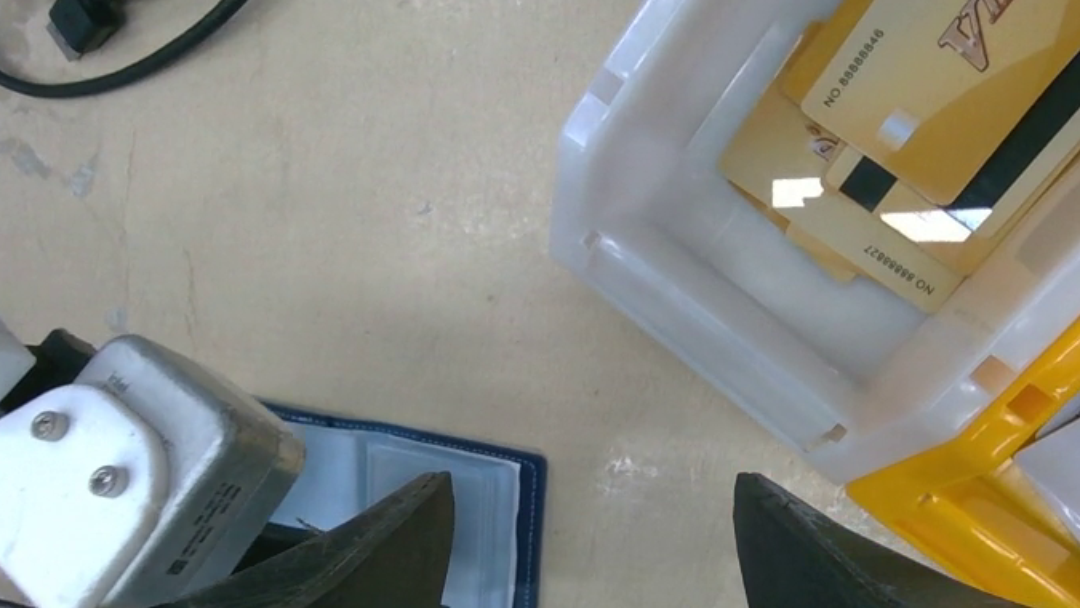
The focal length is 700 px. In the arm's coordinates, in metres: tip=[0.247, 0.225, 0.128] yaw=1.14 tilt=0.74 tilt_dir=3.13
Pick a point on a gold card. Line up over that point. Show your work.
Gold card: at (957, 48)
Where the gripper would land: (704, 399)
Error right in the picture ≈ 0.075 m
Error up in the picture ≈ 0.109 m
Picture right, in the arm's axes = (cos(yaw), sin(yaw)) = (cos(1.14), sin(1.14)) = (0.418, 0.909)
Picture up, in the arm's axes = (-sin(yaw), cos(yaw)) = (-0.909, 0.418)
Move = error right × picture right + error up × picture up = 0.075 × (0.418, 0.909) + 0.109 × (-0.909, 0.418) = (-0.068, 0.114) m
Goal = tip + move = (0.247, 0.225) + (-0.068, 0.114) = (0.179, 0.339) m
Distance to move = √((-0.068)² + 0.114²) = 0.133 m
Lined up already (within 0.02 m)? 0.133 ≥ 0.02, so no
